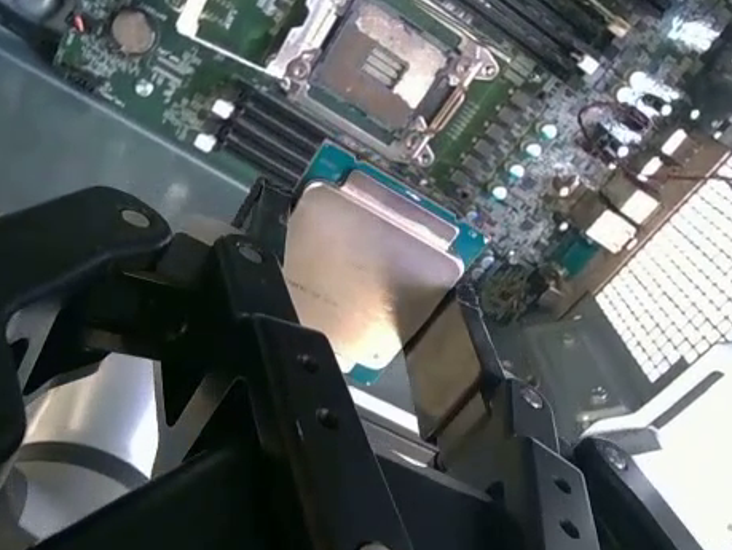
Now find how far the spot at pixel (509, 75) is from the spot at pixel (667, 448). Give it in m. It comes to 0.194 m.
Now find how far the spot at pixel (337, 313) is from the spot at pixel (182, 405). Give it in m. It comes to 0.056 m.
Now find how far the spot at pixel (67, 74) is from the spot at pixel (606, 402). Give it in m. It comes to 0.309 m.
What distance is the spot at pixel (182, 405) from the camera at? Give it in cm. Roughly 10.1 cm.
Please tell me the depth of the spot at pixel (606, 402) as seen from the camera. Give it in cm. 28.8 cm, roughly.
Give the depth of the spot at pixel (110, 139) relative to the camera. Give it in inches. Depth: 12.0 in.
